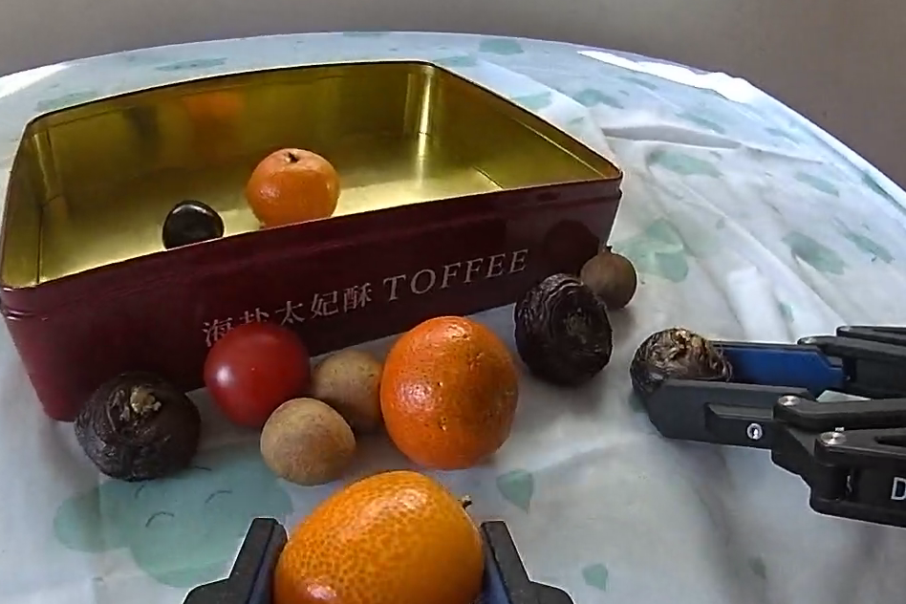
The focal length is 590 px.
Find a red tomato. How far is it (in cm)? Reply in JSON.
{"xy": [257, 374], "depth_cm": 15.9}
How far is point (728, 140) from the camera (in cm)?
42.7
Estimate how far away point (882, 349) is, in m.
0.148
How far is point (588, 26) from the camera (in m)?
0.714
